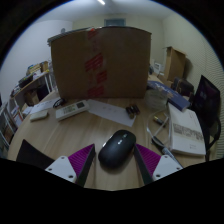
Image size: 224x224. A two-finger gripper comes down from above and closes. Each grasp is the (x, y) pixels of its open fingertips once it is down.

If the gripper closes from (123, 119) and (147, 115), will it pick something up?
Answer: No

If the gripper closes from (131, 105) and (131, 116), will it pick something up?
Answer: No

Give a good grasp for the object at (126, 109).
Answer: [[121, 112], [141, 108]]

